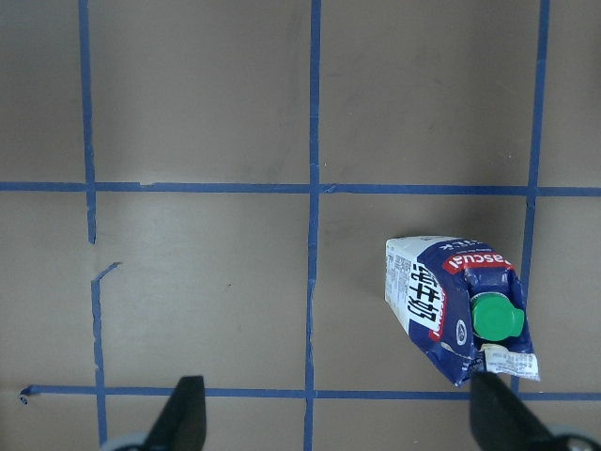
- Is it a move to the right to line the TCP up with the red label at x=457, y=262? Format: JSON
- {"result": true}
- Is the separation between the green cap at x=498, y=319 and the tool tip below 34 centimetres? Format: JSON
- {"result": true}
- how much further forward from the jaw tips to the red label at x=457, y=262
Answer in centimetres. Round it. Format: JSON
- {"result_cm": 16}
